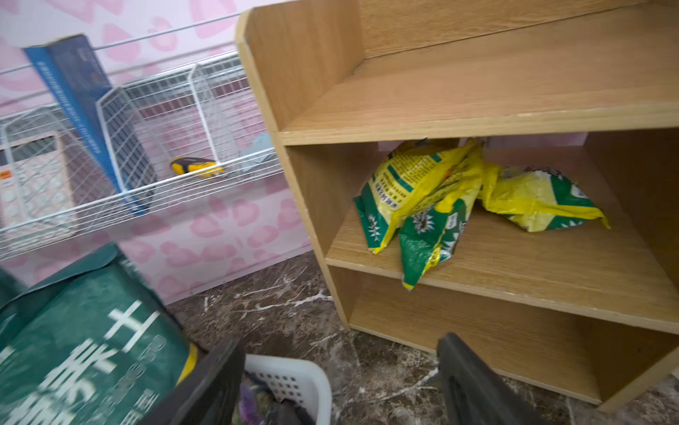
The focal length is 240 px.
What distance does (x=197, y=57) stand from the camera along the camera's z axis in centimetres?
37.0

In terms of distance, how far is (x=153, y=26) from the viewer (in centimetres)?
34.7

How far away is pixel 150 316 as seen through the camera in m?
0.214

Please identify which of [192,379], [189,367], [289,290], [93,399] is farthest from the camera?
[289,290]

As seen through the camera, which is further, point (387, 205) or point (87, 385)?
point (387, 205)

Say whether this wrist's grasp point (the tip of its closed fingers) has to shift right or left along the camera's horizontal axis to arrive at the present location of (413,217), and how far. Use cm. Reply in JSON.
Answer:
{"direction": "right", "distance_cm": 7.2}

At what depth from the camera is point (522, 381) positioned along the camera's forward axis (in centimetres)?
29.6

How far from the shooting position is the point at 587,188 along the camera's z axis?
11.06 inches

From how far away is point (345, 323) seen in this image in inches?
15.40

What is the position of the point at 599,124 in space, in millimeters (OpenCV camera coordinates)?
(135, -42, 121)

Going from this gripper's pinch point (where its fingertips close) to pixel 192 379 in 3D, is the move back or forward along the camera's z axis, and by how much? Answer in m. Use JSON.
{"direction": "back", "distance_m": 0.025}

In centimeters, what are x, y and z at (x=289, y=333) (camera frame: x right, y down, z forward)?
(-8.5, 19.9, 42.5)

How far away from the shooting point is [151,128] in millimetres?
377

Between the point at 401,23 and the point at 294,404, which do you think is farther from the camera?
the point at 401,23

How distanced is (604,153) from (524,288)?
0.224m

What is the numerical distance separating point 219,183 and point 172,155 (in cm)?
14.5

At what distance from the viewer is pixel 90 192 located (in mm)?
347

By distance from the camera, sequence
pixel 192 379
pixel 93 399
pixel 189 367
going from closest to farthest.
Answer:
pixel 192 379
pixel 93 399
pixel 189 367

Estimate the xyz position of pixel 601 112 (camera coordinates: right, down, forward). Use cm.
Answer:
(13.3, -4.7, 11.9)

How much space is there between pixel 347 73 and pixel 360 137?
0.579 ft

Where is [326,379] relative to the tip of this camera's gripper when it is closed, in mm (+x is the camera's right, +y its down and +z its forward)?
(-12, 117, 163)

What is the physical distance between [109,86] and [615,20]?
564 mm

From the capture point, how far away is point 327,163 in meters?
0.287

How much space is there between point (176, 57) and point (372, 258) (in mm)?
406

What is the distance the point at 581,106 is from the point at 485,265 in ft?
0.515

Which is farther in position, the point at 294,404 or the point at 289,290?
the point at 289,290

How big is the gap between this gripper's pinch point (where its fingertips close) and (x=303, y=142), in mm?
152
